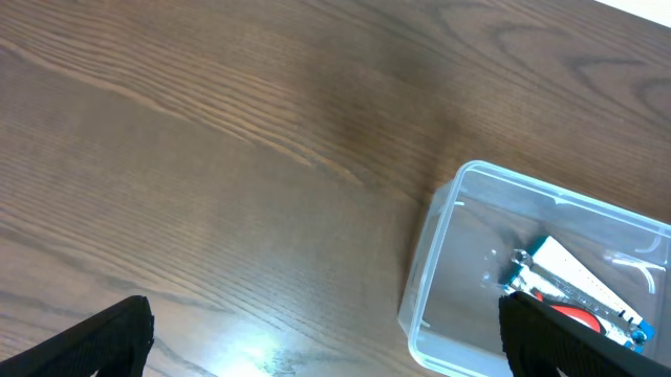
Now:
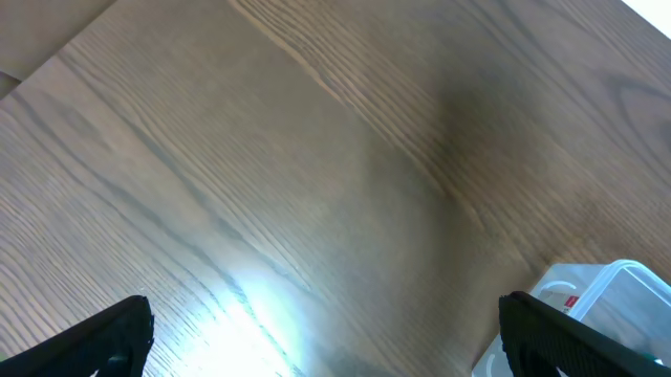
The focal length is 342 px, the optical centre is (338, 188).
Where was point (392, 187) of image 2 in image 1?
[263, 180]
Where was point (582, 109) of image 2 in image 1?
[413, 41]
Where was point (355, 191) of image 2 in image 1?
[229, 197]
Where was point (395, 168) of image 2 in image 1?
[259, 160]
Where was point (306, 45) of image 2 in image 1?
[132, 78]
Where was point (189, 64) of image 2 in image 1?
[17, 139]
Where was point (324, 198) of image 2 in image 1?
[201, 215]
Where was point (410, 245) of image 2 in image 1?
[299, 226]
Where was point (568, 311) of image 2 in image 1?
[436, 229]
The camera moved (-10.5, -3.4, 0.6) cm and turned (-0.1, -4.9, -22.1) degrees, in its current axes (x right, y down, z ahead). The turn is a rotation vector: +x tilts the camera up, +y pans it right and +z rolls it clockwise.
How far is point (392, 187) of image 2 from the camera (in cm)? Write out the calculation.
Same point in image 1: (263, 180)
Lens distortion: small
With the camera's turn undone = (263, 180) rotated by (0.1, 4.9, 22.1) degrees = (301, 158)
Parallax in x = 301 - 392 = -91 px
Pixels from centre = 301 - 338 = -37 px
Depth = (focal length * move right - pixels from centre * move ahead) / parallax = (342 * (-10.5) - (-37) * 0.6) / (-91) = (-3591 - (-22.2)) / (-91) = -3568.8 / (-91) = 39.2 cm
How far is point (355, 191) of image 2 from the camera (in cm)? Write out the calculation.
Same point in image 1: (229, 197)
Lens distortion: small
With the camera's turn undone = (229, 197) rotated by (0.1, 4.9, 22.1) degrees = (264, 161)
Parallax in x = 264 - 355 = -91 px
Pixels from centre = 264 - 338 = -74 px
Depth = (focal length * move right - pixels from centre * move ahead) / parallax = (342 * (-10.5) - (-74) * 0.6) / (-91) = (-3591 - (-44.4)) / (-91) = -3546.6 / (-91) = 39.0 cm
